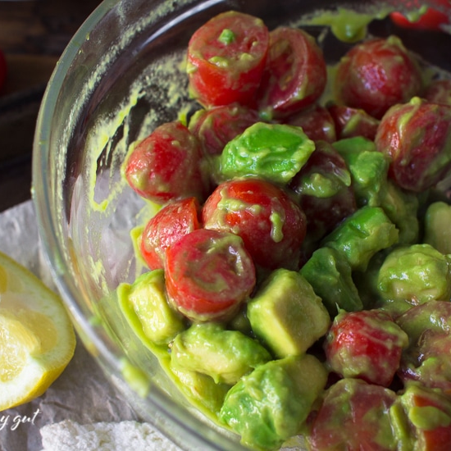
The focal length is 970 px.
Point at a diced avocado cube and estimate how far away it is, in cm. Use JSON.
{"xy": [216, 352], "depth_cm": 20.8}
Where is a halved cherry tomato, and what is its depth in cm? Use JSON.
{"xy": [449, 351], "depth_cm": 20.7}
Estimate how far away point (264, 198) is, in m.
0.219
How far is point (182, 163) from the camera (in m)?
0.233
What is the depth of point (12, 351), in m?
0.241
